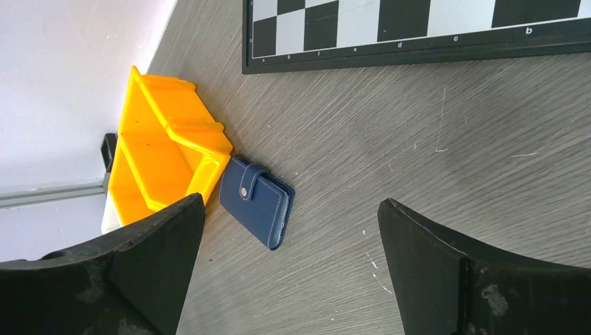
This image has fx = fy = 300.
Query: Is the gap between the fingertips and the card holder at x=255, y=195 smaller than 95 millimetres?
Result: No
